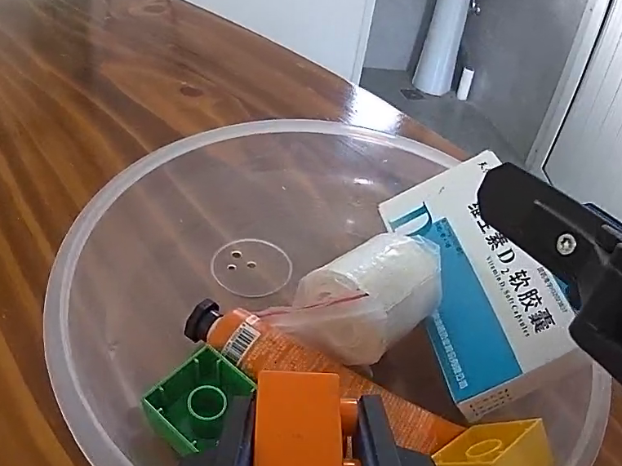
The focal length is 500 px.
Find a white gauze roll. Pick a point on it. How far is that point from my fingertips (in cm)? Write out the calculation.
Where the fingertips would meet: pixel (299, 416), depth ≈ 13.1 cm
White gauze roll: pixel (397, 270), depth ≈ 17.1 cm
Ahead = object depth − fingertip depth = 17.1 − 13.1 = 4.0 cm
Right of the fingertips ≈ 3.4 cm
Down from the fingertips ≈ -4.0 cm
Distance = √(ahead² + right² + down²) = √(4.0² + 3.4² + (-4.0)²) = 6.6 cm
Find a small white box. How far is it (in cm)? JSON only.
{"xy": [496, 329], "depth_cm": 17.6}
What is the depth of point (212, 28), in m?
0.43
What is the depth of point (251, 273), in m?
0.23
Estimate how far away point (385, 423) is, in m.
0.10
